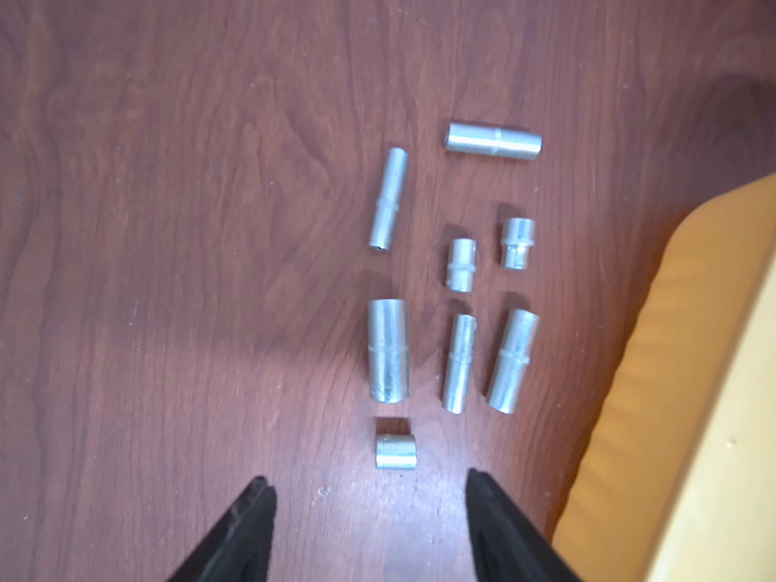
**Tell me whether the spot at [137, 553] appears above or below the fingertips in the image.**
The spot at [137, 553] appears below the fingertips in the image.

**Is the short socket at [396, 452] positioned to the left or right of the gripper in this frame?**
Right.

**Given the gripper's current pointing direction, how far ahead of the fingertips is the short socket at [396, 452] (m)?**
About 0.05 metres, forward only.

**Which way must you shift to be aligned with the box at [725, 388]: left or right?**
It's right for the box at [725, 388].

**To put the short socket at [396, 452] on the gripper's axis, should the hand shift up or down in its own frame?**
Move the gripper down.

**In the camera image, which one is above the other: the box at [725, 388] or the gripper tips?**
In the camera image, the box at [725, 388] is above the gripper tips.

